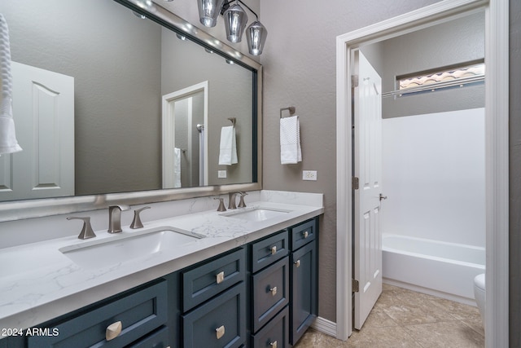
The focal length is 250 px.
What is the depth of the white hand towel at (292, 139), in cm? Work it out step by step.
Opposite edges: (288, 116), (291, 164)
Physical size ≈ 36.5 cm
Apparent size = √((291 - 288)² + (164 - 116)²) = 48 px
Distance from the camera = focal length × physical size / apparent size = 250 × 36.5 / 48 = 190.1 cm
